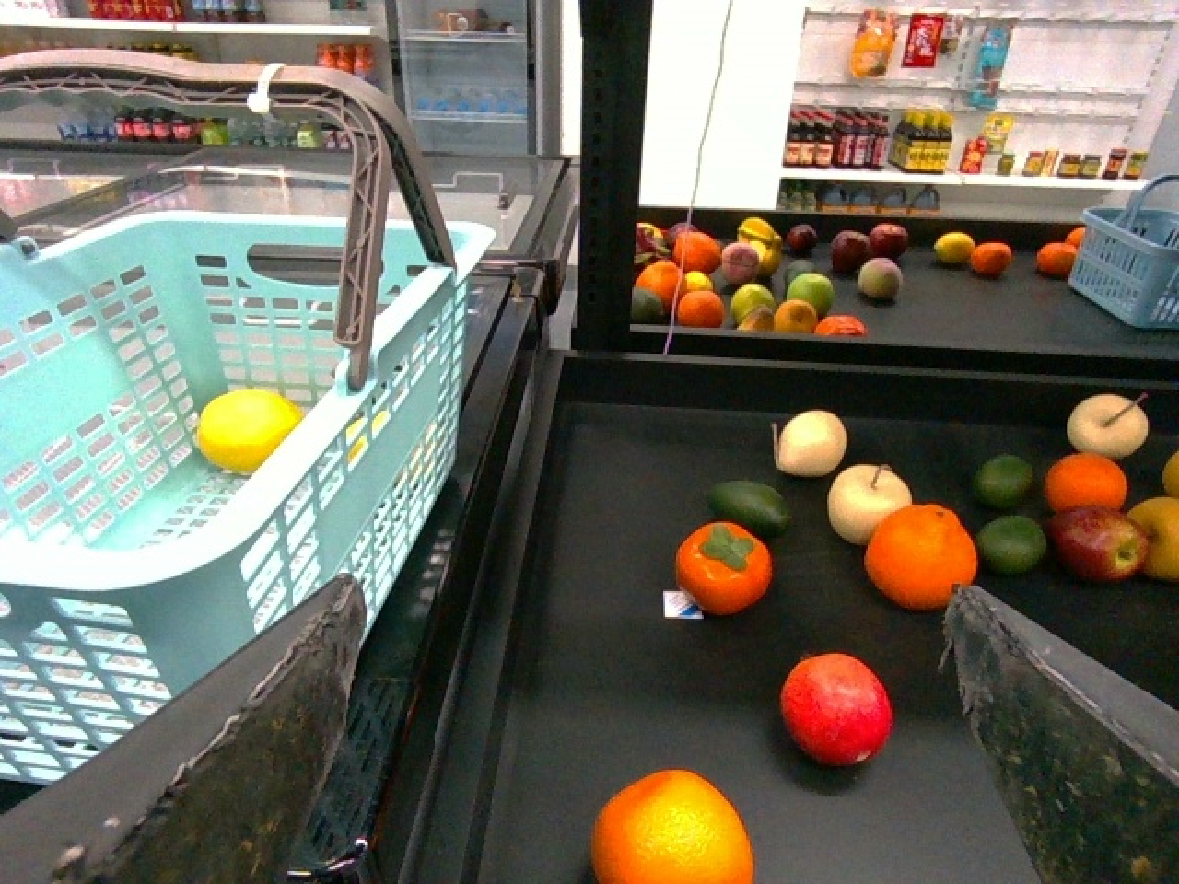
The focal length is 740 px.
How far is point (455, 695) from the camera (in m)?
0.493
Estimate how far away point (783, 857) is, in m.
0.489
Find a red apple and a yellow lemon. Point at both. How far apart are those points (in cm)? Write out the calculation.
Red apple: at (837, 708), depth ≈ 52.4 cm
Yellow lemon: at (245, 426), depth ≈ 52.9 cm
Gap in the image plane ≈ 47.2 cm
Depth gap = 52.9 − 52.4 = 0.5 cm
Straight-line distance = √(gap in the image plane² + depth gap²) = √(47.2² + 0.5²) = 47.2 cm
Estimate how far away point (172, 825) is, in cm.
6.1
